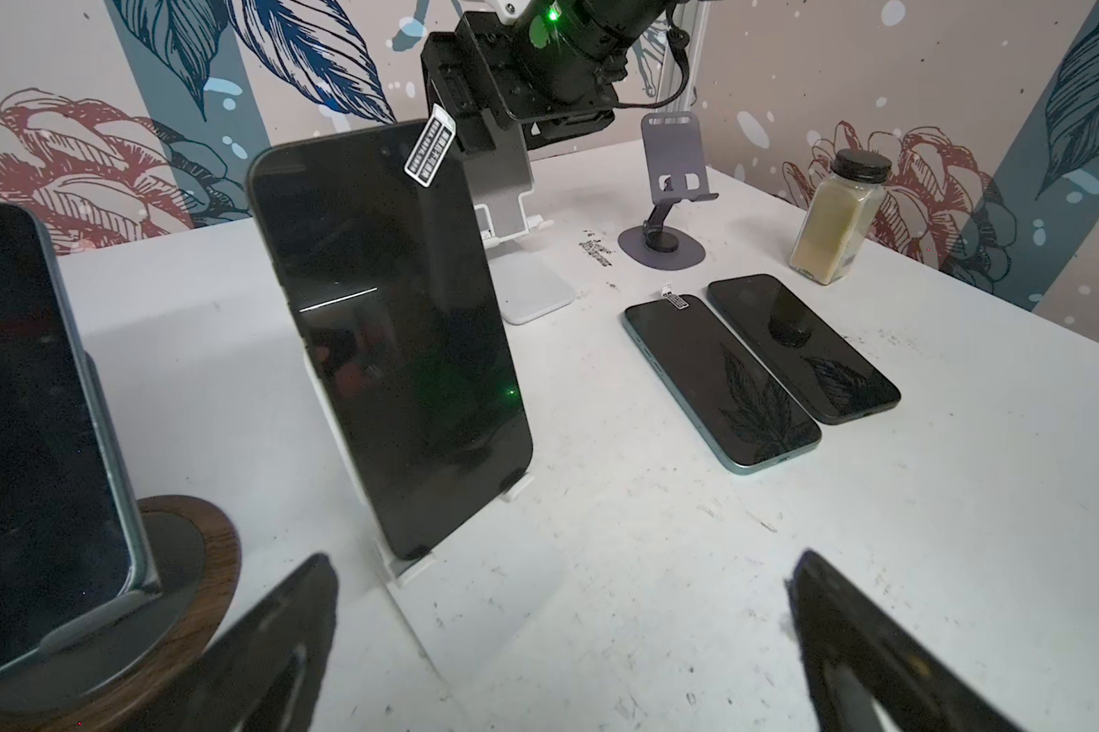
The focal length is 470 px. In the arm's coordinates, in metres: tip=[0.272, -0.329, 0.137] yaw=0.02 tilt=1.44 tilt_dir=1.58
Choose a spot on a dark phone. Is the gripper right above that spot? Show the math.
Dark phone: pixel (375, 247)
Spot straight below the gripper: below the image
Error right in the image ≈ -0.062 m
Error up in the image ≈ 0.093 m
Image right, in the arm's axes = (cos(yaw), sin(yaw)) = (cos(0.02), sin(0.02)) = (1.000, 0.020)
Image up, in the arm's axes = (-sin(yaw), cos(yaw)) = (-0.020, 1.000)
Move = error right × image right + error up × image up = -0.062 × (1.000, 0.020) + 0.093 × (-0.020, 1.000) = (-0.064, 0.092) m
New position = tip + move = (0.272, -0.329) + (-0.064, 0.092) = (0.208, -0.237) m
Length of the move = √((-0.064)² + 0.092²) = 0.112 m
Lined up (within 0.02 m)? 0.112 ≥ 0.02, so no
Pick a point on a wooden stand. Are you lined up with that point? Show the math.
Wooden stand: pixel (115, 701)
Spot straight below the gripper: below the image
Error right in the image ≈ -0.152 m
Error up in the image ≈ 0.017 m
Image right, in the arm's axes = (cos(yaw), sin(yaw)) = (cos(0.02), sin(0.02)) = (1.000, 0.020)
Image up, in the arm's axes = (-sin(yaw), cos(yaw)) = (-0.020, 1.000)
Move = error right × image right + error up × image up = -0.152 × (1.000, 0.020) + 0.017 × (-0.020, 1.000) = (-0.152, 0.014) m
New position = tip + move = (0.272, -0.329) + (-0.152, 0.014) = (0.120, -0.315) m
Length of the move = √((-0.152)² + 0.014²) = 0.153 m
Lined up (within 0.02 m)? 0.153 ≥ 0.02, so no
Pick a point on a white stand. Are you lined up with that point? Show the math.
White stand: pixel (472, 591)
Spot straight below the gripper: below the image
Error right in the image ≈ -0.029 m
Error up in the image ≈ 0.056 m
Image right, in the arm's axes = (cos(yaw), sin(yaw)) = (cos(0.02), sin(0.02)) = (1.000, 0.020)
Image up, in the arm's axes = (-sin(yaw), cos(yaw)) = (-0.020, 1.000)
Move = error right × image right + error up × image up = -0.029 × (1.000, 0.020) + 0.056 × (-0.020, 1.000) = (-0.030, 0.055) m
New position = tip + move = (0.272, -0.329) + (-0.030, 0.055) = (0.242, -0.274) m
Length of the move = √((-0.030)² + 0.055²) = 0.063 m
Lined up (within 0.02 m)? 0.063 ≥ 0.02, so no
